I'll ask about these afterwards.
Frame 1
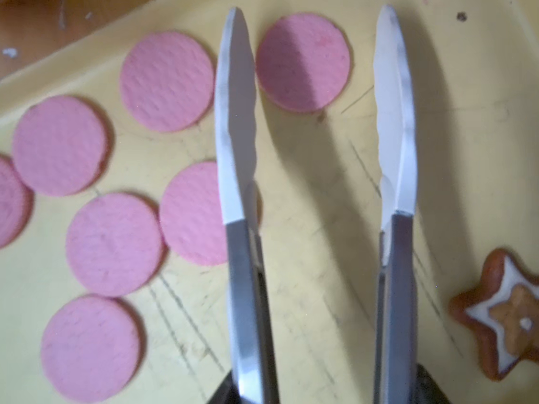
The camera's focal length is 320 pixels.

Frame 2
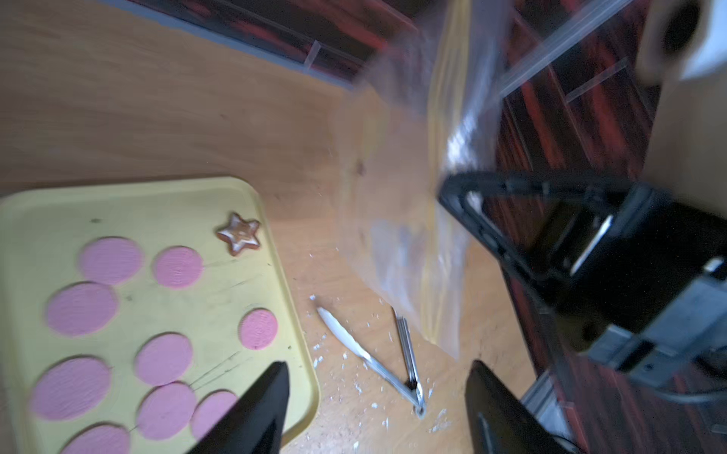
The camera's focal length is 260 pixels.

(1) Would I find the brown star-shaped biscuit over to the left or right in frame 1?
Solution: right
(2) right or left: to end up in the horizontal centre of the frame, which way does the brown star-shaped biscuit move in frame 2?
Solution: right
